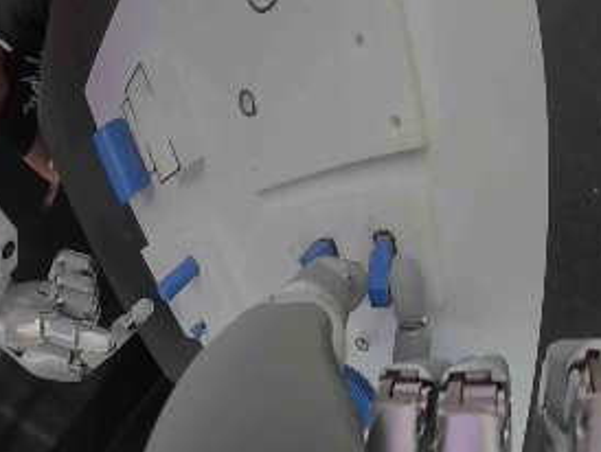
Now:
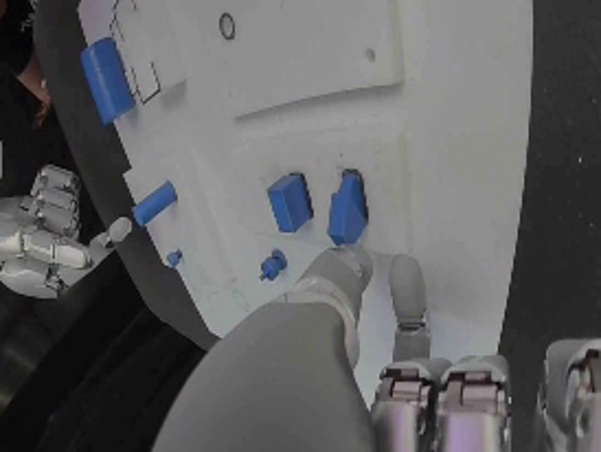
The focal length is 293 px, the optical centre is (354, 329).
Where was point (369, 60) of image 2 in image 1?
[394, 126]
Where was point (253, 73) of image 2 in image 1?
[277, 147]
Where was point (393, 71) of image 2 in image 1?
[419, 135]
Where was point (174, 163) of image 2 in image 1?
[195, 238]
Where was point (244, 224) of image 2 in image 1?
[273, 293]
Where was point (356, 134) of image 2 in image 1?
[386, 198]
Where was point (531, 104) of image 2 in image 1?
[548, 147]
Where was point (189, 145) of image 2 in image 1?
[210, 220]
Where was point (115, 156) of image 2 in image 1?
[131, 234]
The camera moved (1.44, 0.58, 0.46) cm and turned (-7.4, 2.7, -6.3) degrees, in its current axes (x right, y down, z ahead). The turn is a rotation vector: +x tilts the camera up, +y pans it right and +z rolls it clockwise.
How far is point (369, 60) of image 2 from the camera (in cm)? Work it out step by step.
Same point in image 1: (394, 126)
Lens distortion: too large to triangulate
Depth ≈ 9.9 cm
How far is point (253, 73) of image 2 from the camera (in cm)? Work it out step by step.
Same point in image 1: (277, 147)
Lens distortion: too large to triangulate
Depth ≈ 12.6 cm
